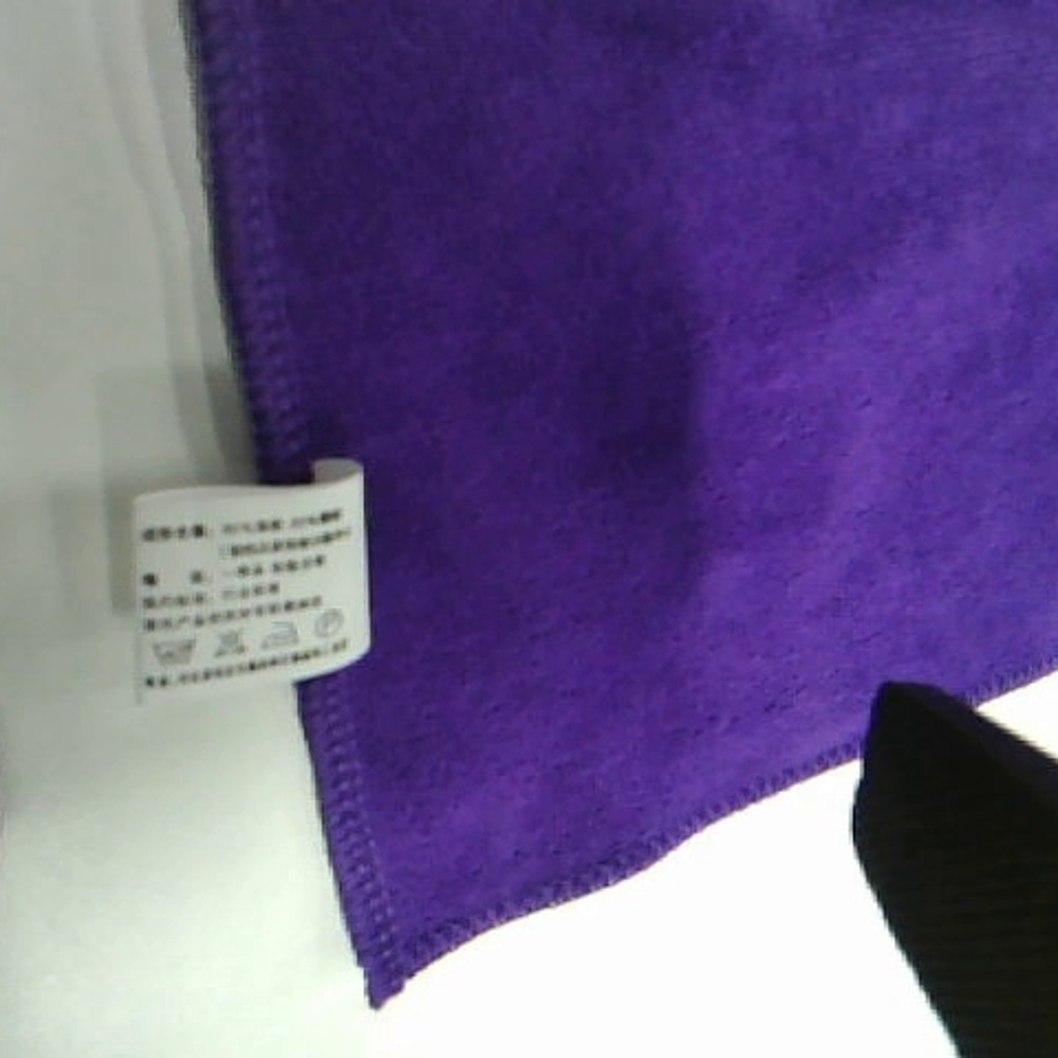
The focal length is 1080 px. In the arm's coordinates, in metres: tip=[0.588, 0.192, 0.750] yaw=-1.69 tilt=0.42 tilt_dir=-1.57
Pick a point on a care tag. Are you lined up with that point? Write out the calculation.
Care tag: pixel (250, 583)
Where the gripper would land: (354, 677)
Error right in the image ≈ -0.016 m
Error up in the image ≈ 0.019 m
Image right, in the arm's axes = (cos(yaw), sin(yaw)) = (cos(-1.69), sin(-1.69)) = (-0.119, -0.993)
Image up, in the arm's axes = (-sin(yaw), cos(yaw)) = (0.993, -0.119)
Move = error right × image right + error up × image up = -0.016 × (-0.119, -0.993) + 0.019 × (0.993, -0.119) = (0.021, 0.014) m
Target = tip + move = (0.588, 0.192) + (0.021, 0.014) = (0.609, 0.206) m
Length of the move = √(0.021² + 0.014²) = 0.025 m
Lined up (within 0.02 m)? 0.025 ≥ 0.02, so no
